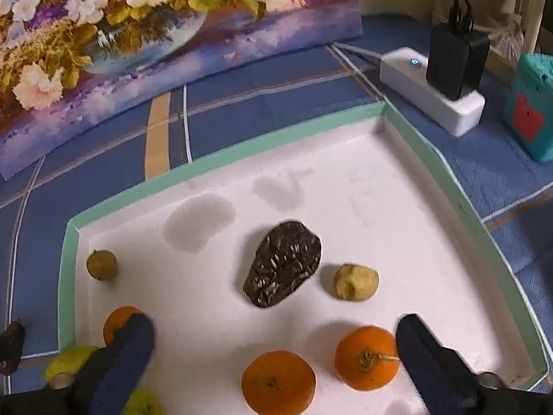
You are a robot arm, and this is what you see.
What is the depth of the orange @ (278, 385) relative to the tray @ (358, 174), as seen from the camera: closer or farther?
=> closer
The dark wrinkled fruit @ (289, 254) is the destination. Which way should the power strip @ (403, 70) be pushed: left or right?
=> left
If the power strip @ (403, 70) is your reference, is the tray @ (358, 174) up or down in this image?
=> down
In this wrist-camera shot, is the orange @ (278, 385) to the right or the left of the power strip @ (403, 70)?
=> left
